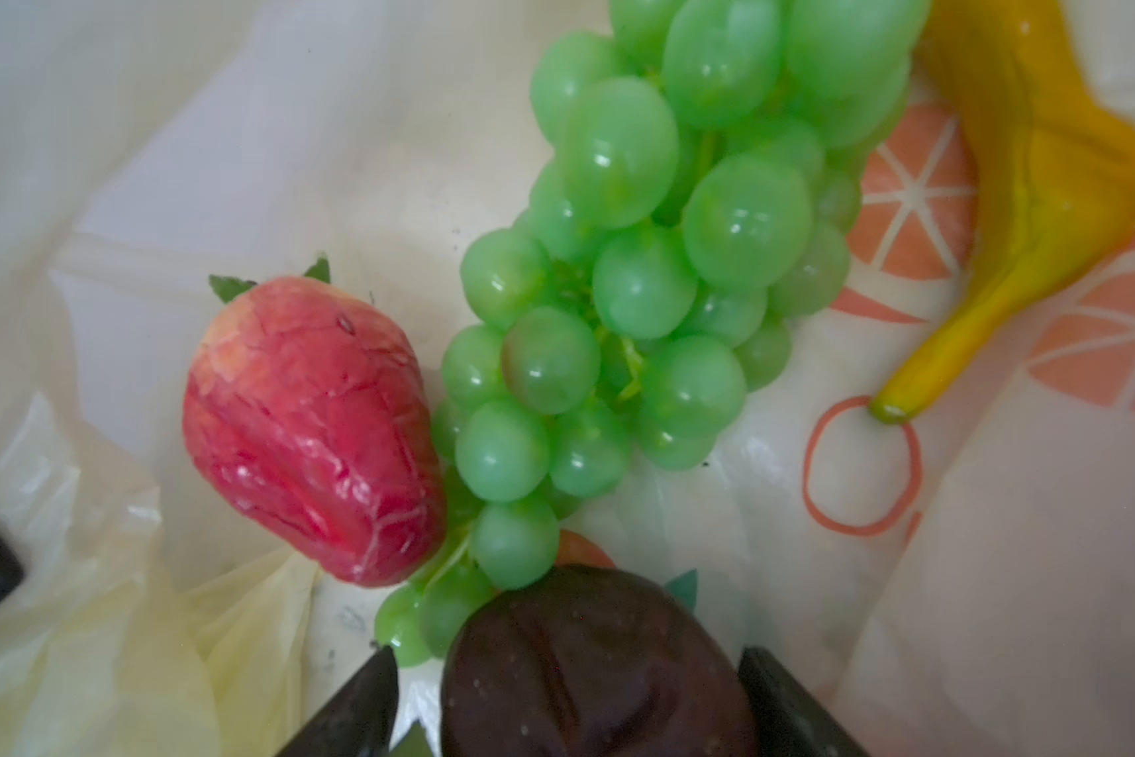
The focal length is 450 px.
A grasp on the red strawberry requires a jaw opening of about 5.9 centimeters.
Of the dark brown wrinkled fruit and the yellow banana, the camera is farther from the yellow banana.
